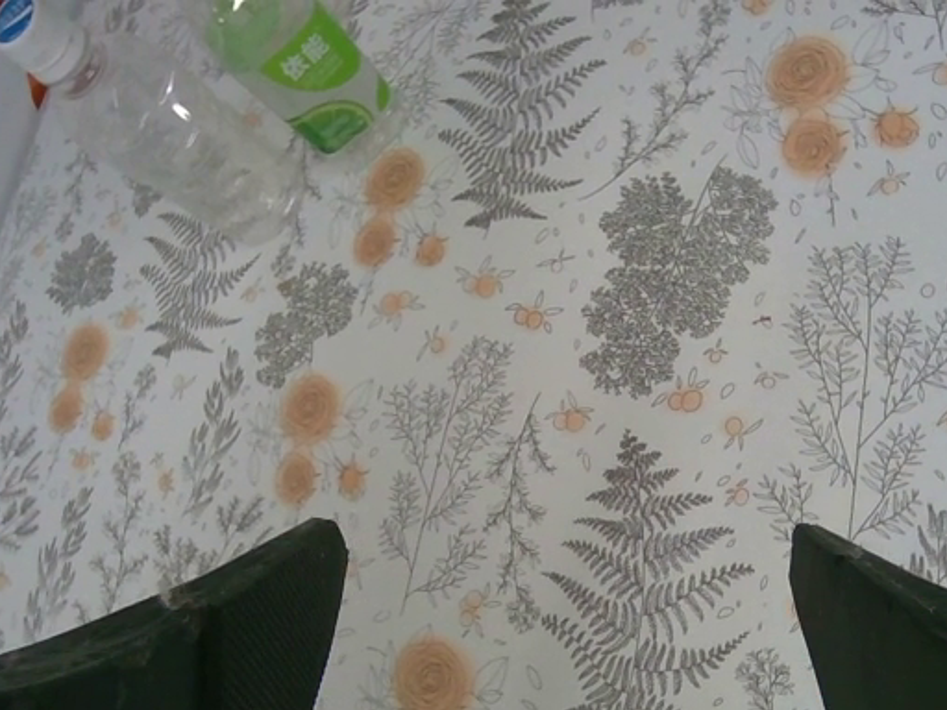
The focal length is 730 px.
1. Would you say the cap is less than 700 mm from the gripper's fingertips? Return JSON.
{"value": true}
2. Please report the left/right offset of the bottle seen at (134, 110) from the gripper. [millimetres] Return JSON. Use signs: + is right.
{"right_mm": -214}
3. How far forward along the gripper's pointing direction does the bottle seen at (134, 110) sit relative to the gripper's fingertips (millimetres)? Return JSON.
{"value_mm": 271}
